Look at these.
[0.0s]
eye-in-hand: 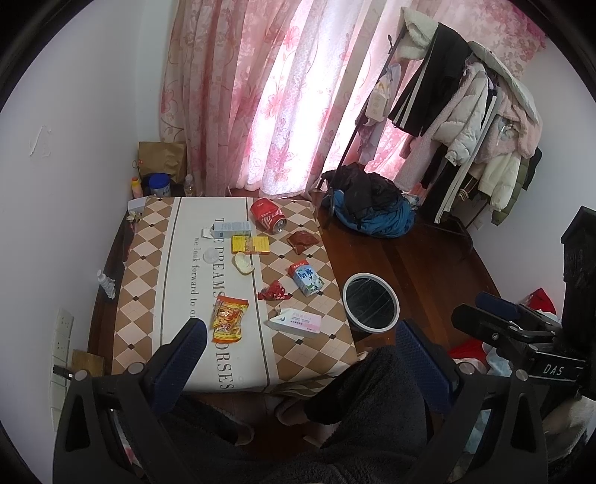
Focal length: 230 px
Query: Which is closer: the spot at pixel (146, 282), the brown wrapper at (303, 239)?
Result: The spot at pixel (146, 282).
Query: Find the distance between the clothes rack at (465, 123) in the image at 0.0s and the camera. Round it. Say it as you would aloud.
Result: Seventy-seven centimetres.
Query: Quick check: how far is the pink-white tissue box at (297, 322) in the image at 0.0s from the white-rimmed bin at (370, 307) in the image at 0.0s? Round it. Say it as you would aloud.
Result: Fifty-eight centimetres.
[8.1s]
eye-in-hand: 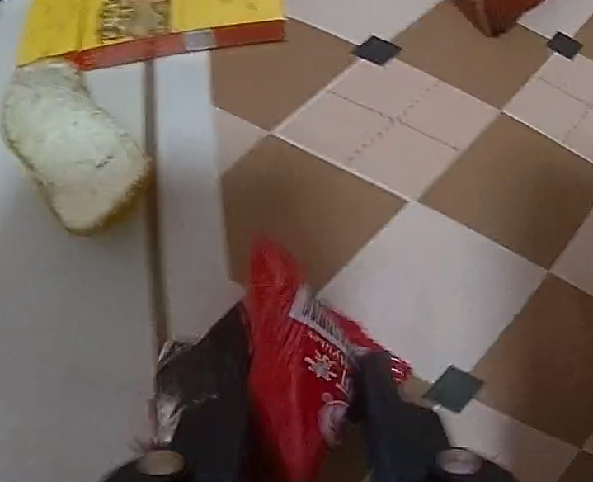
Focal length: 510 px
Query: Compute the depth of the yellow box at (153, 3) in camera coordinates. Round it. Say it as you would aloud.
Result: Sixteen centimetres.
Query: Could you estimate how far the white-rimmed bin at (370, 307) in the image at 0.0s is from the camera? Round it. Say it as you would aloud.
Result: Ninety-five centimetres.
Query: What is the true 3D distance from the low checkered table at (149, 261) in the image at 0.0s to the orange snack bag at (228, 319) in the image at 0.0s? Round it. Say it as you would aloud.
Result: Twenty-seven centimetres.
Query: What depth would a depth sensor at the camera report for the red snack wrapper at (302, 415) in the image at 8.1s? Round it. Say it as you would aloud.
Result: Ten centimetres.
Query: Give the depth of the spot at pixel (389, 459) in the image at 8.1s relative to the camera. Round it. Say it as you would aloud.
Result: Eight centimetres.
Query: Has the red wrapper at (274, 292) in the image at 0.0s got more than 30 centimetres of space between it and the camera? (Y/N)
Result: Y.
